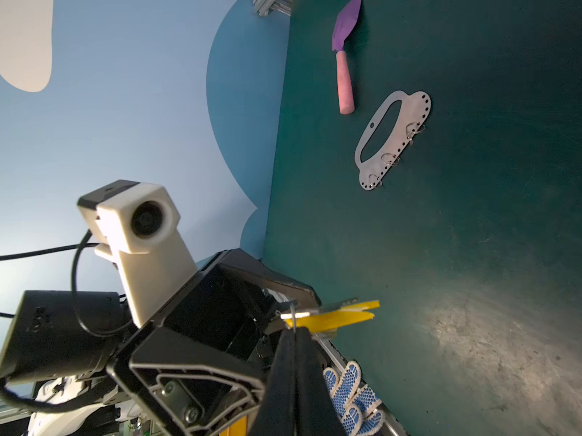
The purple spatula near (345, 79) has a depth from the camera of 406 mm.
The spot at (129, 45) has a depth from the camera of 534 mm.
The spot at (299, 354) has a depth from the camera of 81 mm.
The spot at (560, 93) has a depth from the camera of 200 mm.
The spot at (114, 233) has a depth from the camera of 135 mm.
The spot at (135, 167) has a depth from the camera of 598 mm.
